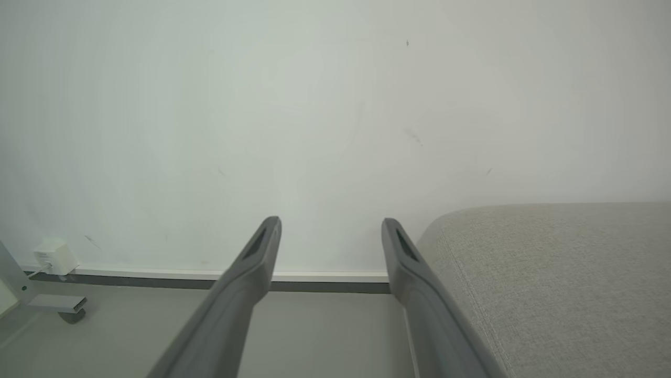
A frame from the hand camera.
Q1. Which is farther out, point (432, 35) or point (528, 181)?
A1. Point (528, 181) is more distant.

Q2. distance from camera to point (146, 65), in inches?
A2. Roughly 19.3 in.

Q3. Give me the range from the camera to point (377, 168). I need it in inches.
A3. Maybe 21.7 in.

Q4. Give me the depth of point (375, 324). I need it in inches.
A4. Around 25.1 in.

